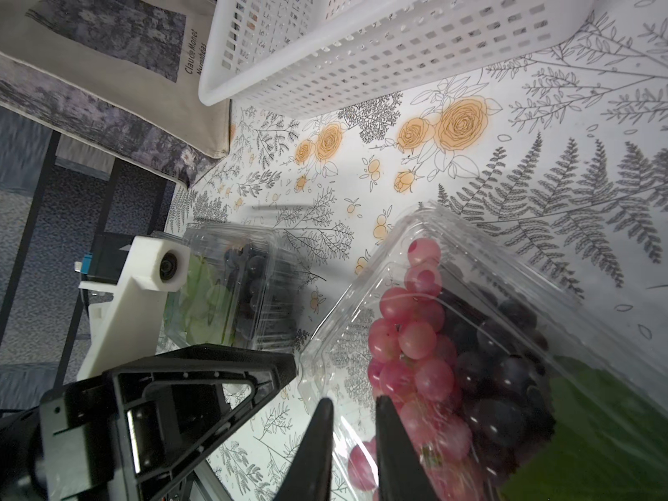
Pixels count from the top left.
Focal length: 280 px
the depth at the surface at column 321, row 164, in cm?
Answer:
approx. 31.0 centimetres
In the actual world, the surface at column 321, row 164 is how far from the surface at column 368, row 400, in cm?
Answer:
approx. 22.1 centimetres
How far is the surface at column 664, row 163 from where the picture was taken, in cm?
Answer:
approx. 13.1 centimetres
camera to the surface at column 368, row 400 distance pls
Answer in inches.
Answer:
approx. 8.4 inches
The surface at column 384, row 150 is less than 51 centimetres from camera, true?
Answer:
yes
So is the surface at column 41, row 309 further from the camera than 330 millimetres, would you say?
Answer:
yes
